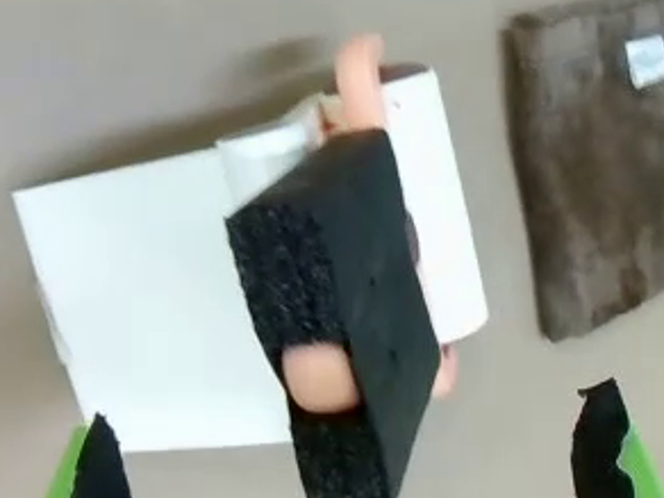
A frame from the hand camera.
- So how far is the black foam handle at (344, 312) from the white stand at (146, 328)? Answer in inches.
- My estimate is 5 in.
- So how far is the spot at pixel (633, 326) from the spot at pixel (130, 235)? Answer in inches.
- My estimate is 12 in.
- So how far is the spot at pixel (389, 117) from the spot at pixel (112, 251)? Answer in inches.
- My estimate is 4 in.
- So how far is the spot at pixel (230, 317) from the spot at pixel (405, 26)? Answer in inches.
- My estimate is 6 in.
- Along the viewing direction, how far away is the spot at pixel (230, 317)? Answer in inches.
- It's about 10 in away.
